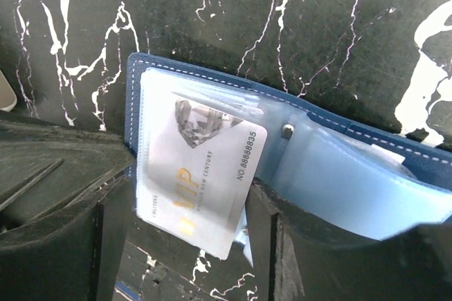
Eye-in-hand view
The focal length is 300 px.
what's the forward distance to the pale credit card at 201,146 from the fingertips along the gripper's axis
Report lengths in centimetres. Answer: Close to 0.6 centimetres.
how far sideways is the pale credit card at 201,146 from the tool tip
Report lengths in centimetres. Answer: Should be 0.7 centimetres right.
